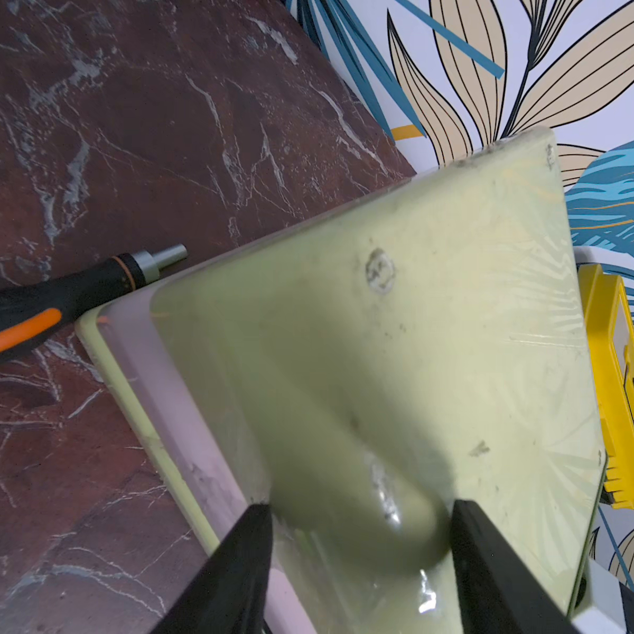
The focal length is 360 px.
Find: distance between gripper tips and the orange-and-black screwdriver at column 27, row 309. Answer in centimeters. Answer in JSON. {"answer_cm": 20.2}
